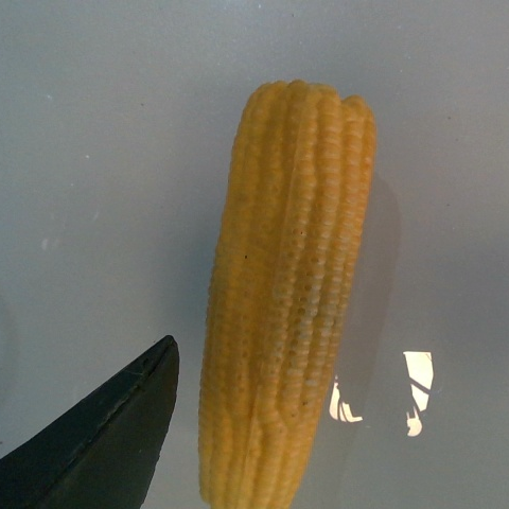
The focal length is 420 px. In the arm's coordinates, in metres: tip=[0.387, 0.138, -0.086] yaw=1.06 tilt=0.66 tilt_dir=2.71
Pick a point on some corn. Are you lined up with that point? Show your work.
Corn: pixel (291, 286)
Spot straight below the gripper: (347, 343)
Offset right in the picture: about -0.018 m
Offset up in the picture: about 0.018 m
Picture right, in the arm's axes = (cos(yaw), sin(yaw)) = (cos(1.06), sin(1.06)) = (0.489, 0.872)
Picture up, in the arm's axes = (-sin(yaw), cos(yaw)) = (-0.872, 0.489)
Move = offset right * picture right + offset up * picture up = -0.018 * (0.489, 0.872) + 0.018 * (-0.872, 0.489) = (-0.024, -0.007) m
Target = tip + move = (0.387, 0.138) + (-0.024, -0.007) = (0.363, 0.131) m
Distance to move = sqrt((-0.024)^2 + (-0.007)^2) = 0.025 m
Lined up (within 0.02 m)? 0.025 >= 0.02, so no
